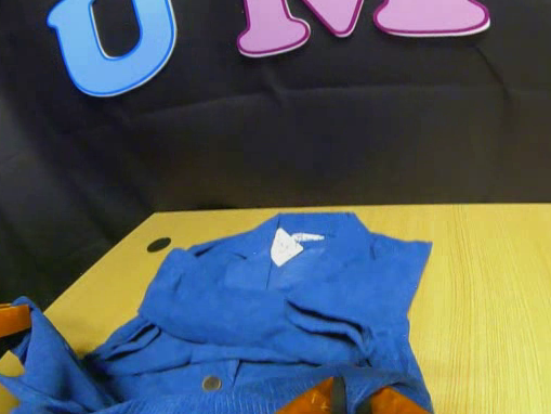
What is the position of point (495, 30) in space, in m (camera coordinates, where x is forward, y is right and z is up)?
(0.335, 0.270, 0.276)

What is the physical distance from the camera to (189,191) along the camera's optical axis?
73.7 centimetres

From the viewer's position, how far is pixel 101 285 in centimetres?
58.7

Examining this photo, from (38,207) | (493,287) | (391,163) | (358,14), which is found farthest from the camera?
(38,207)

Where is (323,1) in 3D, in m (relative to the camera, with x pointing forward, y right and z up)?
(0.397, 0.049, 0.321)

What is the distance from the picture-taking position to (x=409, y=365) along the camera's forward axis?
27.3 centimetres

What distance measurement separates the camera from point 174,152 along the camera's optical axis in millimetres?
675

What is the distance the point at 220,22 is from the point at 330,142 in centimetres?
28.8

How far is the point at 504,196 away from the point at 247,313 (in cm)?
46.5

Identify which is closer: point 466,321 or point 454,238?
point 466,321

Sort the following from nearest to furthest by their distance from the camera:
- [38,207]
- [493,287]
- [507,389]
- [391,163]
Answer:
[507,389] → [493,287] → [391,163] → [38,207]

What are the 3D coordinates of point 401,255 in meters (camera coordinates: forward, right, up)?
(0.452, 0.172, -0.074)

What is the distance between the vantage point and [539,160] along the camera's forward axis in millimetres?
426

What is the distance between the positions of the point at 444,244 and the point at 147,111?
58.9cm

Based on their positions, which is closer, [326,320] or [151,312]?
[326,320]

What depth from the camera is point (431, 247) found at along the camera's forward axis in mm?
449

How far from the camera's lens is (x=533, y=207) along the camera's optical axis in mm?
473

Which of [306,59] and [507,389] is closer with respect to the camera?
[507,389]

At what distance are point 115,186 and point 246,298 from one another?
55.9 centimetres

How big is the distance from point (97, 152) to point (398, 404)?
2.740ft

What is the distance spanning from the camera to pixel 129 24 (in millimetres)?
506

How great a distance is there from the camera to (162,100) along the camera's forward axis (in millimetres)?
596

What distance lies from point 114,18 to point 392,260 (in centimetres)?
67.6
